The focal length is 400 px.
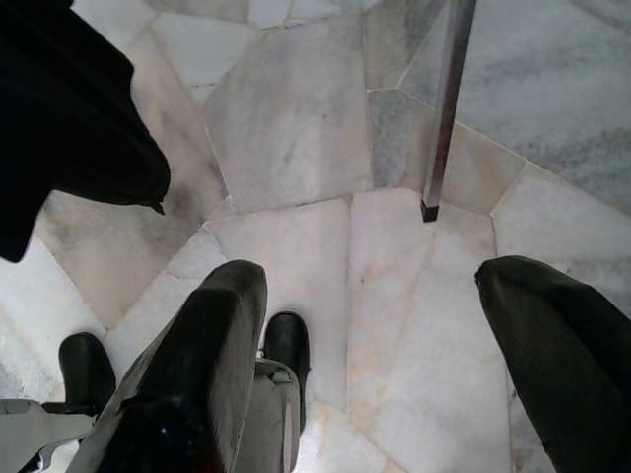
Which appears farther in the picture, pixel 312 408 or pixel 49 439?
pixel 312 408

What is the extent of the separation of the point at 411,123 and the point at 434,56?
4.98 inches

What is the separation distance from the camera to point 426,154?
26.15 inches

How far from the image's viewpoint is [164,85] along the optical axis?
68.2cm

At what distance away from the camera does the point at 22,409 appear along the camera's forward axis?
41.4 cm

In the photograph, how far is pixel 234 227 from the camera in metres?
0.65

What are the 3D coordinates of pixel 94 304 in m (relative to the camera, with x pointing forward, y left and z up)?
(0.638, 0.360, -0.116)

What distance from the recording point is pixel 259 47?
0.69m

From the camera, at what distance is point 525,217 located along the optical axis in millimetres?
652

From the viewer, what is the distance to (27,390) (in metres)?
0.63

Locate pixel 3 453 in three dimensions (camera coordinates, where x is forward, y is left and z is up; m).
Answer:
(0.383, 0.302, -0.213)

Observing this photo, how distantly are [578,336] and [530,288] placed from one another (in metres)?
0.01

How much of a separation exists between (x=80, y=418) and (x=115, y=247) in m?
0.25

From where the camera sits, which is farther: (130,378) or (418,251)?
(418,251)

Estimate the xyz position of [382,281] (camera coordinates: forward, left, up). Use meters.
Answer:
(0.643, -0.105, -0.079)

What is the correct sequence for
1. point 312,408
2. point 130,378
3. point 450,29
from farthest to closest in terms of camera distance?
point 312,408 > point 450,29 > point 130,378

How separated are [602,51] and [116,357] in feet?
3.14

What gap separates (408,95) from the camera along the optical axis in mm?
675

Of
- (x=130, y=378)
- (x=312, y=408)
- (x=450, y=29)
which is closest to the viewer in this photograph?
(x=130, y=378)

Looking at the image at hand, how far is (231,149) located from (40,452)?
475mm

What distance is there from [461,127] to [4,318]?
0.81 meters

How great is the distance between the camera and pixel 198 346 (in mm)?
61

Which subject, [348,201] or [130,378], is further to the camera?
[348,201]
